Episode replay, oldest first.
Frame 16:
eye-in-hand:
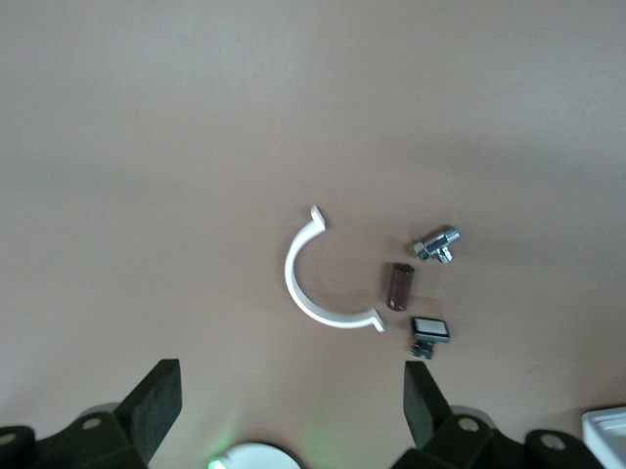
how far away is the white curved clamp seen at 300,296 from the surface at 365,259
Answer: 10.5 cm
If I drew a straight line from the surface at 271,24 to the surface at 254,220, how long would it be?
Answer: 24.0 cm
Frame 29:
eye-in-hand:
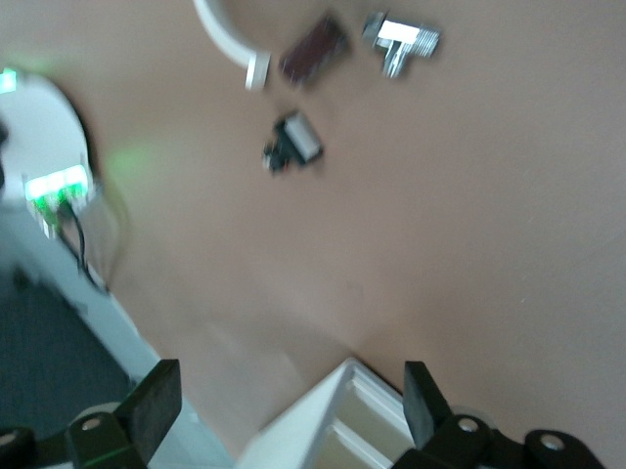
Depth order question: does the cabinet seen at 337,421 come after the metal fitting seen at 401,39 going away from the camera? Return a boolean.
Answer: True
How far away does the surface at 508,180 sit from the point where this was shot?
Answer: 32.0 cm
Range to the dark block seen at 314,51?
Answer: 31.9 cm
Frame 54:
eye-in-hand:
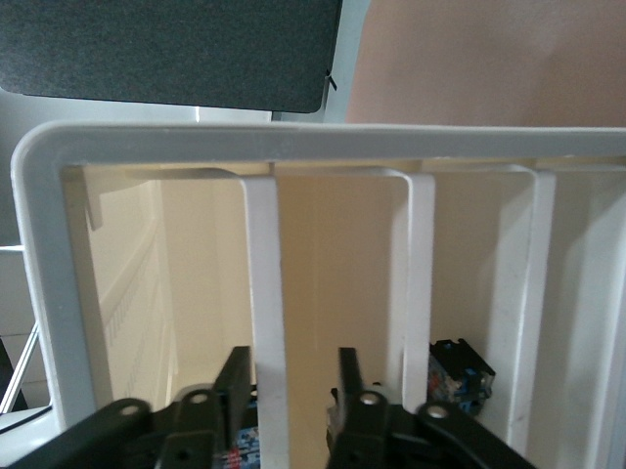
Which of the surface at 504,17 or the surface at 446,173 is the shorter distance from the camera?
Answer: The surface at 446,173
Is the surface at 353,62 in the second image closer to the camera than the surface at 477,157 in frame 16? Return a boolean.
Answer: True
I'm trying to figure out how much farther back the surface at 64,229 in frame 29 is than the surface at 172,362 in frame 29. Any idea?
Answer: 52.9 cm
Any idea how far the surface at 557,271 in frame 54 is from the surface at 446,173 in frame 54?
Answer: 9.8 cm
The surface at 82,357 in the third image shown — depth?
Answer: 12.0 cm
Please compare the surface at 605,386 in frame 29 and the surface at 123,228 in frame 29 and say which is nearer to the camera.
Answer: The surface at 605,386 in frame 29
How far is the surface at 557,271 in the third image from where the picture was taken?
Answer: 24.0 cm
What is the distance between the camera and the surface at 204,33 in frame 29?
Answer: 38.2 cm
